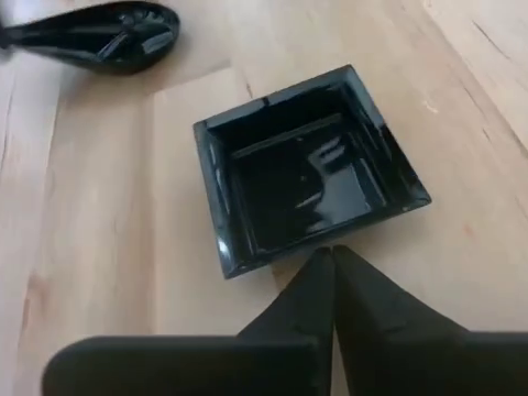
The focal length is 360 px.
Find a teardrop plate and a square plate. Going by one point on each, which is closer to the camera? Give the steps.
Teardrop plate: at (96, 40), depth ≈ 17.0 cm
Square plate: at (304, 171), depth ≈ 12.7 cm
Comparison: 12.7 < 17.0
Answer: square plate
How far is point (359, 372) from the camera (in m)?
0.076
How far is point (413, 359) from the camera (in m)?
0.050
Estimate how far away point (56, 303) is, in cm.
12.7
